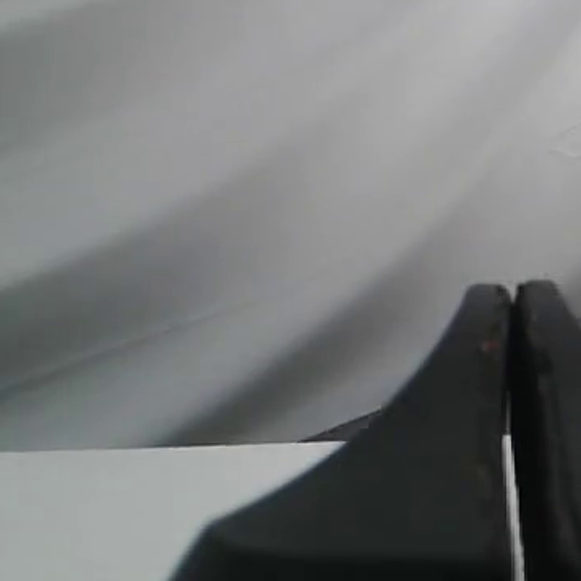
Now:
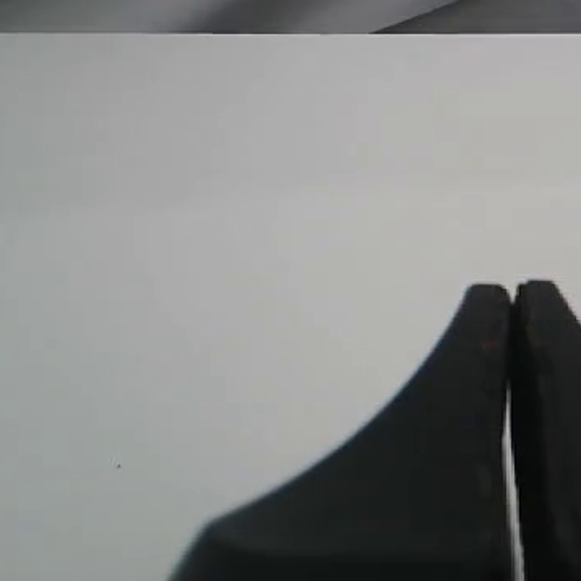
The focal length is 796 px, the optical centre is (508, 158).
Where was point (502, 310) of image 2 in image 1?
on the gripper
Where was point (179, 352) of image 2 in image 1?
out of view
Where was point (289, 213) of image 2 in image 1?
out of view
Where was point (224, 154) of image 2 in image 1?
out of view
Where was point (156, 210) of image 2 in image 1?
out of view
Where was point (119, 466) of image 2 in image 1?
out of view
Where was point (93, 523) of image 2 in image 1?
out of view
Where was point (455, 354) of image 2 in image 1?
on the gripper
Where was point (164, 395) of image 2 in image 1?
out of view
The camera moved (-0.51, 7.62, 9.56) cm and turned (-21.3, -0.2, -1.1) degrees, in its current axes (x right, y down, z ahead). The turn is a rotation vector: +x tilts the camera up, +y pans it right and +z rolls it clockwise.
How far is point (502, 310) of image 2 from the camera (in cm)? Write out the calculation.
Same point in image 1: it moves with the camera, so can't triangulate
Depth ≈ 10.4 cm
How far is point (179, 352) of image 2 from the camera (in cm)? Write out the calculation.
Same point in image 1: out of view, so can't triangulate
Depth ≈ 36.1 cm
